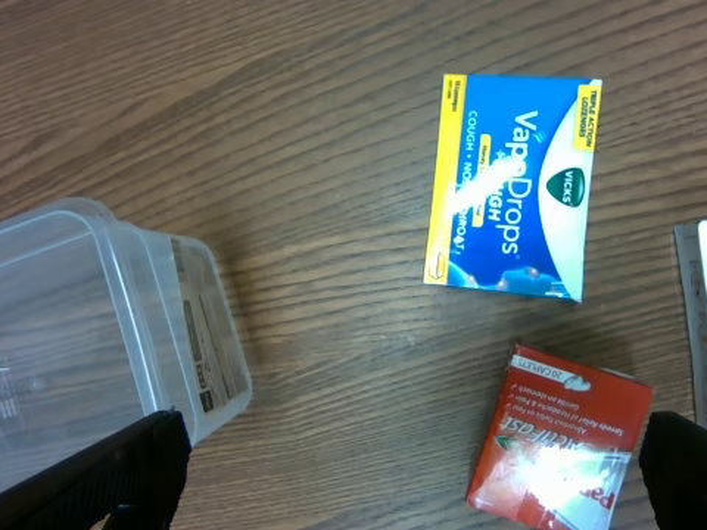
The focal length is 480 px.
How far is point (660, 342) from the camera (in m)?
0.257
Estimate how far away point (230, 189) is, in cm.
29.8
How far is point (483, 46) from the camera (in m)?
0.274
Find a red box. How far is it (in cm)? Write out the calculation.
Location: (570, 412)
Edge pixels: (493, 424), (626, 466)
Size in the image = √((626 − 493)² + (466 − 424)²) = 139 px
Real size ≈ 6.6 cm
Distance = focal length × real size / size in the image = 480 × 6.6 / 139 = 22.8 cm
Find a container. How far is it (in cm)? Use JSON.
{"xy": [90, 337], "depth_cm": 31.1}
